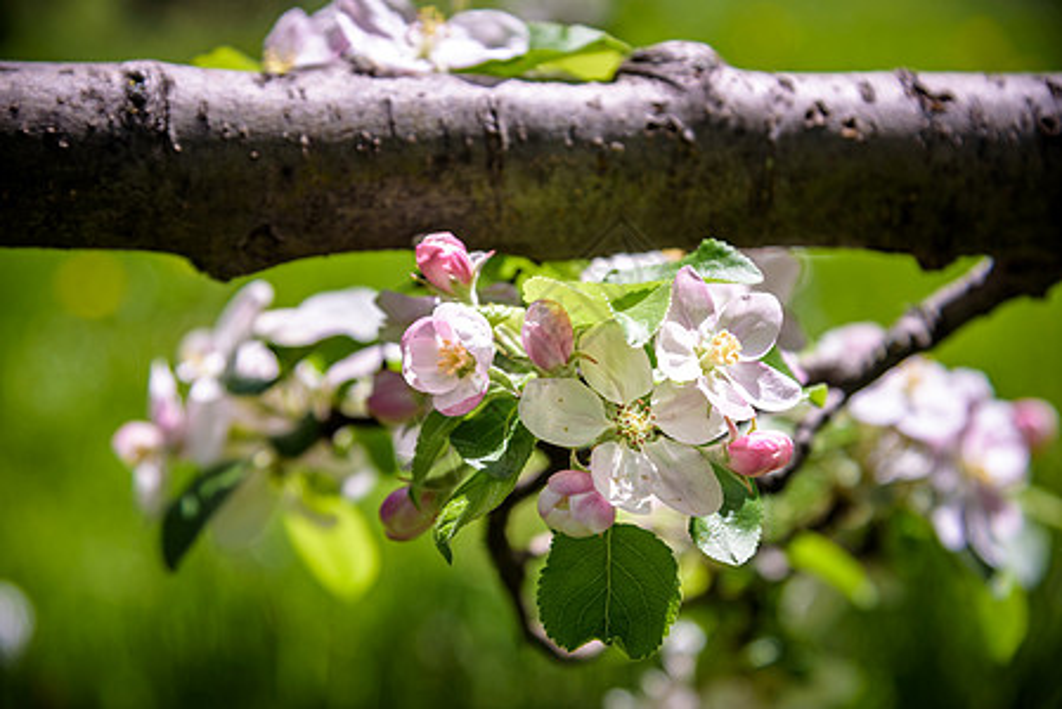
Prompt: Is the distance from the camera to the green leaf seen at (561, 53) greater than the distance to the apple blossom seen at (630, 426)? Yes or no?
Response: Yes

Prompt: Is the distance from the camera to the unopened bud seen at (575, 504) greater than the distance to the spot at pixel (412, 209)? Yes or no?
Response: No

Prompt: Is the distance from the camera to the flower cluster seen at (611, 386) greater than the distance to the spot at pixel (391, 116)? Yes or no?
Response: No

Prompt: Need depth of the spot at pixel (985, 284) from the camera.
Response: 43.3 cm

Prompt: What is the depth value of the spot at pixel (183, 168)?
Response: 34.8 cm

